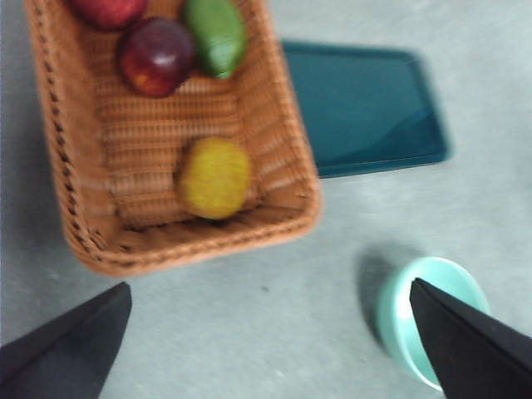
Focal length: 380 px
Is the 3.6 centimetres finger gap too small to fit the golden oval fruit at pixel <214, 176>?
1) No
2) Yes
2)
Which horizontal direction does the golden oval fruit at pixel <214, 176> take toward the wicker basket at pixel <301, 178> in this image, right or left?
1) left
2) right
2)
